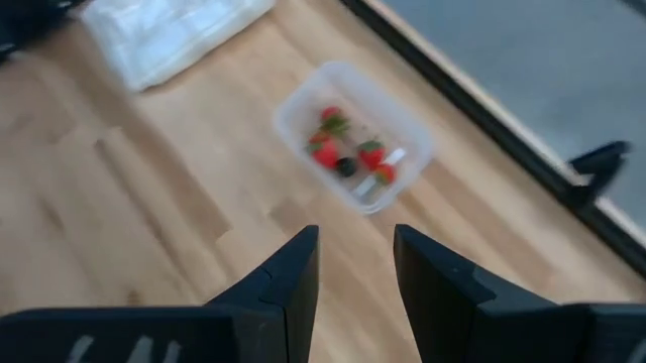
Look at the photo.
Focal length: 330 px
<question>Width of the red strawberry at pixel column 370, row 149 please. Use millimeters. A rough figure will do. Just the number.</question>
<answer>32</answer>
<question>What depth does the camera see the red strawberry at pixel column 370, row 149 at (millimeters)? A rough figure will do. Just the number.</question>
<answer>408</answer>
